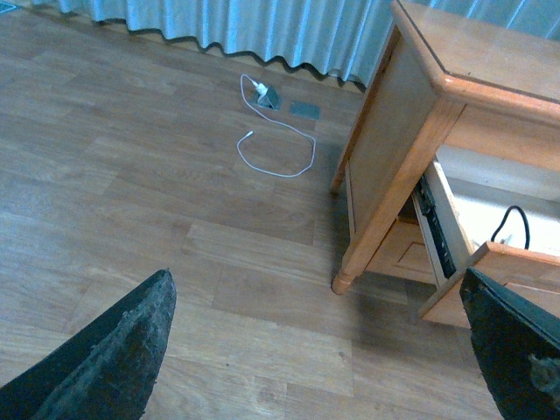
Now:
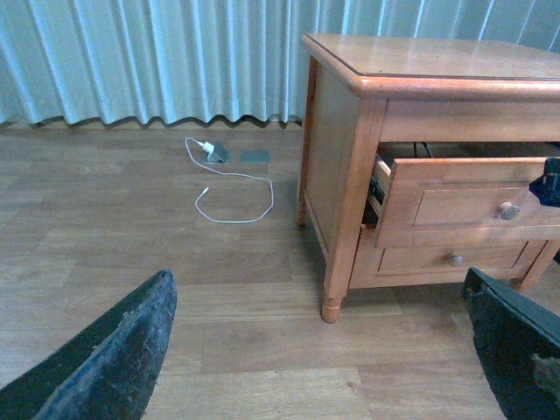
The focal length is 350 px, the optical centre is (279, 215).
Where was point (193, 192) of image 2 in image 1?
[238, 132]
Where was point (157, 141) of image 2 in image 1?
[212, 69]
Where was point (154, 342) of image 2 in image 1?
on the gripper
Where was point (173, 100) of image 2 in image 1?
[237, 29]
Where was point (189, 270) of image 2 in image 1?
[218, 209]
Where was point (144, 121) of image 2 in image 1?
[204, 44]
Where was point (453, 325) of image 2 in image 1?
[452, 328]
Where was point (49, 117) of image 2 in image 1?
[112, 18]
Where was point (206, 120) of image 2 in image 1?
[266, 58]
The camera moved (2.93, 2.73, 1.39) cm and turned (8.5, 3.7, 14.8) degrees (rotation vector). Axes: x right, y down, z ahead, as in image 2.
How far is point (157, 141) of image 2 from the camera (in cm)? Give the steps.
Same point in image 1: (212, 69)
Lens distortion: small
Without the rotation = (212, 69) rotated by (-8.5, -3.7, -14.8) degrees = (164, 148)
Disparity in x = 164 − 157 = 7 px, too small to triangulate
Depth by eye ≈ 152.8 cm
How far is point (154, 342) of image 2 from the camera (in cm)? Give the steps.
Same point in image 1: it moves with the camera, so can't triangulate
Depth by eye ≈ 8.9 cm
